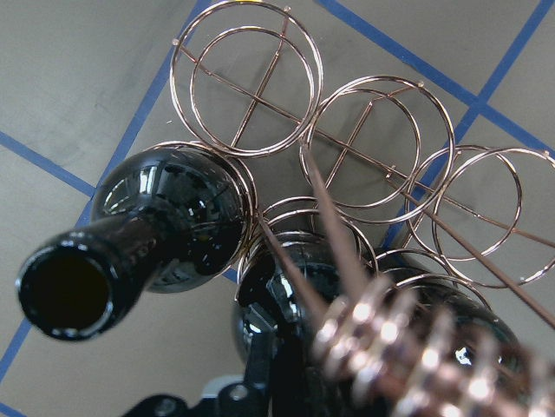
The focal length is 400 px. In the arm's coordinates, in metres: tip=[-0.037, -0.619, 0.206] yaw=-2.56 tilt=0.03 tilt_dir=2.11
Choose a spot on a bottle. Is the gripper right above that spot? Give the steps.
Bottle: at (172, 217)
Spot straight below the gripper: (309, 356)
Error right in the picture: about -0.058 m
Error up in the picture: about 0.054 m
Picture right, in the arm's axes = (cos(yaw), sin(yaw)) = (cos(-2.56), sin(-2.56)) = (-0.836, -0.549)
Picture up, in the arm's axes = (-sin(yaw), cos(yaw)) = (0.549, -0.836)
Move = error right * picture right + error up * picture up = -0.058 * (-0.836, -0.549) + 0.054 * (0.549, -0.836) = (0.078, -0.013) m
Goal = tip + move = (-0.037, -0.619) + (0.078, -0.013) = (0.041, -0.632) m
Distance to move = sqrt(0.078^2 + (-0.013)^2) = 0.079 m
Lined up (within 0.02 m)? 0.079 >= 0.02, so no
